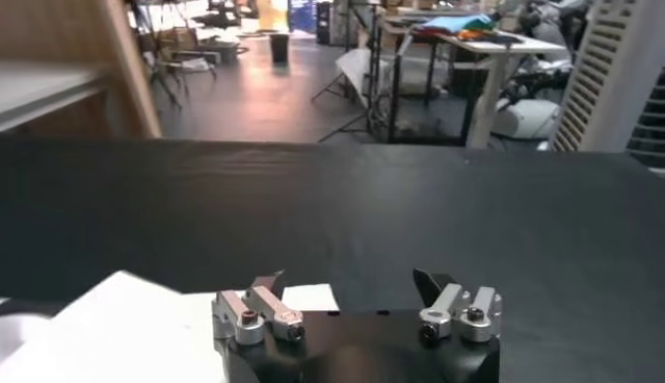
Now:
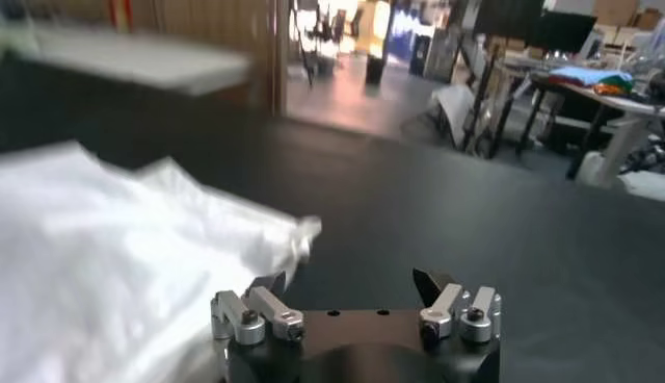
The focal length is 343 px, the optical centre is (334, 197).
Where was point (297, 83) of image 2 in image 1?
[200, 77]
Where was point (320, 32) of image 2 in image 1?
[216, 17]
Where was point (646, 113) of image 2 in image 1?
[501, 52]
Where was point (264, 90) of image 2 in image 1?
[123, 101]
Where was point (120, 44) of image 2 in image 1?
out of view
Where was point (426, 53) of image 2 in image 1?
[329, 20]
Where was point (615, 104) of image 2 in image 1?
[474, 48]
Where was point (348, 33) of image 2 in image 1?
[247, 12]
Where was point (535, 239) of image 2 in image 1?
[315, 226]
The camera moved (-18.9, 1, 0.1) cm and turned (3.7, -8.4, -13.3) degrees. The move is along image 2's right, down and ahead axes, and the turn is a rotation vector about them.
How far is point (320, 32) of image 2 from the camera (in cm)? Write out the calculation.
Same point in image 1: (216, 17)
Lens distortion: small
Without the rotation = (216, 17) rotated by (-3.7, 8.4, 13.3) degrees = (311, 34)
Parallax in x = 311 - 320 = -9 px, too small to triangulate
Depth: about 568.8 cm
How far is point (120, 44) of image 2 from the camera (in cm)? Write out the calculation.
Same point in image 1: out of view, so can't triangulate
Depth: about 101.2 cm
